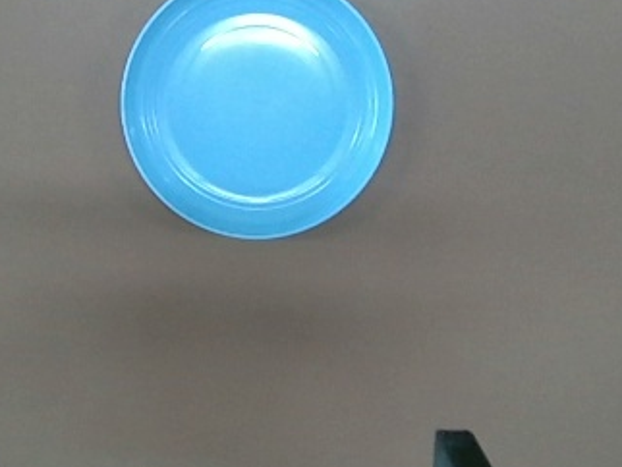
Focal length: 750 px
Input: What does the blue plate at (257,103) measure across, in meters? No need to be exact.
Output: 0.20 m
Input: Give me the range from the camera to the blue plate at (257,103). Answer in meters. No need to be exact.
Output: 0.56 m
